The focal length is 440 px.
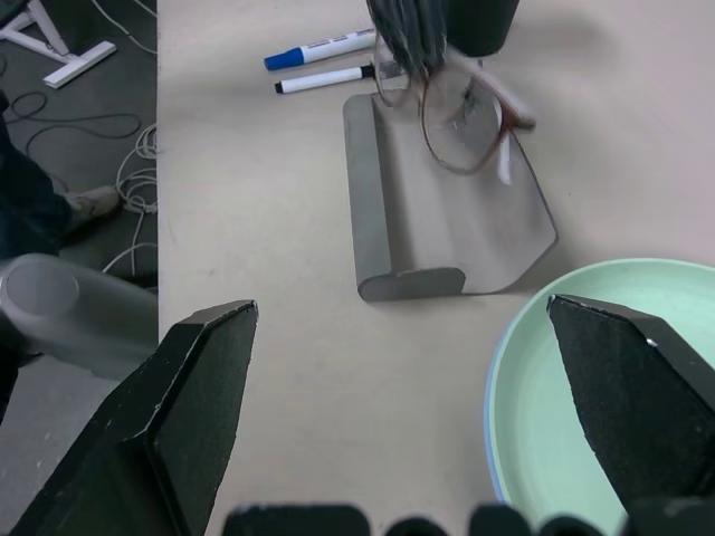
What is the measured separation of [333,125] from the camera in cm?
30.7

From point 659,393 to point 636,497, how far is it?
0.019m

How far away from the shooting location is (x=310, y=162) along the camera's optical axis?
11.37 inches

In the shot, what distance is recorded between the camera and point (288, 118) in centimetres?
31.1

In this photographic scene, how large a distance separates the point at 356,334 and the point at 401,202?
85 mm

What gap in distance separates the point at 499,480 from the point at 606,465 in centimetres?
11.4

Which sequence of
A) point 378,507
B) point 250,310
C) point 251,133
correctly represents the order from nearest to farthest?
point 250,310
point 378,507
point 251,133

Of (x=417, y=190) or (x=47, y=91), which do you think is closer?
(x=417, y=190)

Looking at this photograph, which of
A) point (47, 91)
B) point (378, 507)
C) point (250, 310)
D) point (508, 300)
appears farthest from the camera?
point (47, 91)

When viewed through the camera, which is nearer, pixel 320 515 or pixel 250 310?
pixel 320 515

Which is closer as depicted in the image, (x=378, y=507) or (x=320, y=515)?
(x=320, y=515)

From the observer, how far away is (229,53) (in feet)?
1.175

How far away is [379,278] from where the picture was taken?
22.7 centimetres

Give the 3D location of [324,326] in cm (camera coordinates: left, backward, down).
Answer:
(1.5, -23.1, 3.0)

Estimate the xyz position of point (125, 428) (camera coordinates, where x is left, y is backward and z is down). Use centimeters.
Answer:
(3.1, -5.9, 2.2)

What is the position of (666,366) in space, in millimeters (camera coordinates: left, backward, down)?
(-48, -67, 15)

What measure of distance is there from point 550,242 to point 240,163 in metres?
0.196

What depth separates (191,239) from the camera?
262 mm

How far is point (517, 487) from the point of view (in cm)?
18.8

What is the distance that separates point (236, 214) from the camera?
0.886 feet

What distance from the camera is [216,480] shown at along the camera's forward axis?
0.078 metres

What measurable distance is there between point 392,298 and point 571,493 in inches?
4.63

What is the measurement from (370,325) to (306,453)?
0.228ft
